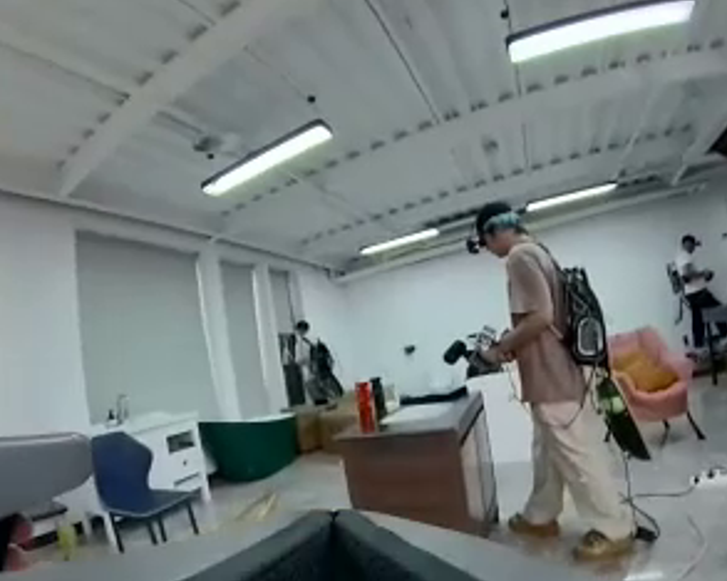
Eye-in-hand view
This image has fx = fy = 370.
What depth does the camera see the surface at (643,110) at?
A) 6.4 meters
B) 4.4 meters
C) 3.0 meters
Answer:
C
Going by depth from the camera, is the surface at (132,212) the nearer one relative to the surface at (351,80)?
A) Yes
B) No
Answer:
B
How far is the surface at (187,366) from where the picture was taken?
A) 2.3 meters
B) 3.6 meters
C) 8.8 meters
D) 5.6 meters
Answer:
B
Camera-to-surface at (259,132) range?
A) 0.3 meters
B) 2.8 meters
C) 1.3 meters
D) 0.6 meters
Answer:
B
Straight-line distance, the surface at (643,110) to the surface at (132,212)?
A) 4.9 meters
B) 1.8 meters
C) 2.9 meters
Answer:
A
